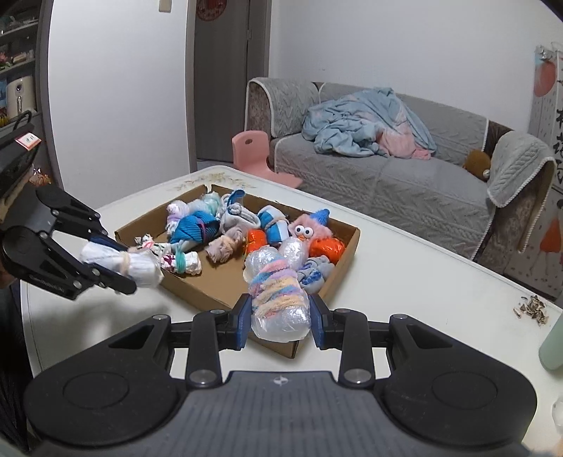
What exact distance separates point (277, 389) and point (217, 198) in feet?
1.53

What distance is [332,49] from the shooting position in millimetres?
1522

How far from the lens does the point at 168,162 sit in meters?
1.49

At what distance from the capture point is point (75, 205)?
22.6cm

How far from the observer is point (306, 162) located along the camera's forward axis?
1300mm

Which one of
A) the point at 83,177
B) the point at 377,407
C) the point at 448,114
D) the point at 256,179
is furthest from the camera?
the point at 448,114

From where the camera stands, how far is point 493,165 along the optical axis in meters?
0.97

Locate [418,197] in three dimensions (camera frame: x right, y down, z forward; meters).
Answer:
(0.612, -0.189, 1.023)

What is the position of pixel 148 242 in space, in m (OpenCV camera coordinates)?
(-0.202, 0.003, 0.371)

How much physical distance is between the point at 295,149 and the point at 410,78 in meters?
0.96

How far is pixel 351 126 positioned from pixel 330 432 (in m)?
1.41

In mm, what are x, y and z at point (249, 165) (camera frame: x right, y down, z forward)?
(-151, -387, 1314)

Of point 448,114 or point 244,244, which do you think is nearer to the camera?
point 244,244

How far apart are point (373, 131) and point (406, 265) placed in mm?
1035

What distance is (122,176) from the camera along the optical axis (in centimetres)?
126.6

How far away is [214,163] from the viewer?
2.39 metres

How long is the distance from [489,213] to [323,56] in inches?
61.97

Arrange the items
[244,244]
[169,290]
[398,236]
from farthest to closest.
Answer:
1. [398,236]
2. [244,244]
3. [169,290]

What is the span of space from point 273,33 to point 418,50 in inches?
46.88

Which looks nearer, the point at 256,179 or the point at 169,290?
the point at 169,290

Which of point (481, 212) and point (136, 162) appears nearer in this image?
point (481, 212)

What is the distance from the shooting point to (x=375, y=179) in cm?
111.8

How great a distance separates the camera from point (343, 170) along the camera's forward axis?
46.99 inches
